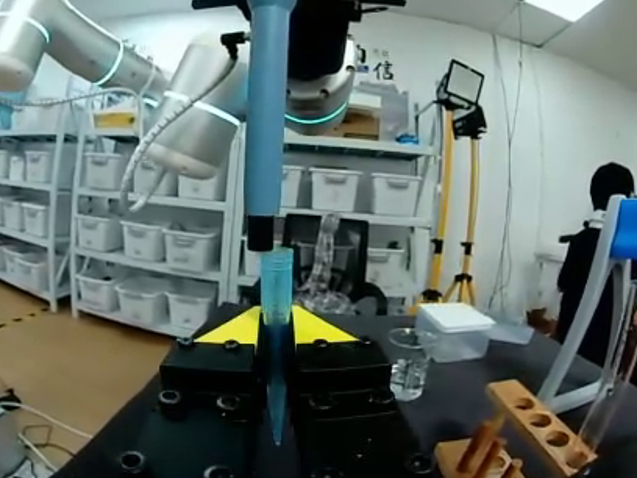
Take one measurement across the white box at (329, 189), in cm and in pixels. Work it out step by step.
True size ≈ 24.6 cm
Opposite edges: (313, 188), (357, 191)
Size in the image = √((357 − 313)² + (191 − 188)²) = 44 px
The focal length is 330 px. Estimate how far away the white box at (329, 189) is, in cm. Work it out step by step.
Depth = focal length × true size ÷ size in the image = 330 × 24.6 ÷ 44 = 184.5 cm
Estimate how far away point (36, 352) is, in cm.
133.7
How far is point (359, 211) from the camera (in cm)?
195.6
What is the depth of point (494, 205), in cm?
215.8
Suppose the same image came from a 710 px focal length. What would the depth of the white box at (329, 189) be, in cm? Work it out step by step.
Depth = focal length × true size ÷ size in the image = 710 × 24.6 ÷ 44 = 397.0 cm
